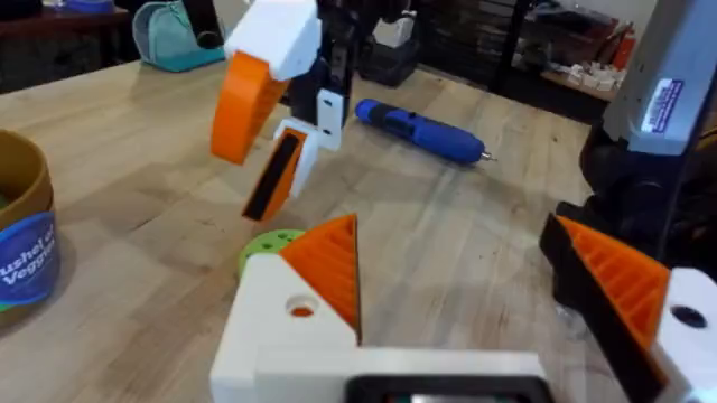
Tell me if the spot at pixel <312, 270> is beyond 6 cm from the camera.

yep

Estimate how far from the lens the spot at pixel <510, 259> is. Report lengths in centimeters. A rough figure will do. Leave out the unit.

44

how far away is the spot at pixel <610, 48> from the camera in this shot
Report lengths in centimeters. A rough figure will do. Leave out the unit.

160

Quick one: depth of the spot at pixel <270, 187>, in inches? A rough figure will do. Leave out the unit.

13

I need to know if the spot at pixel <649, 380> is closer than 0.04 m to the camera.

nope

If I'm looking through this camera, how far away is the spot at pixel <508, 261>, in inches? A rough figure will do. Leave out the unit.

17

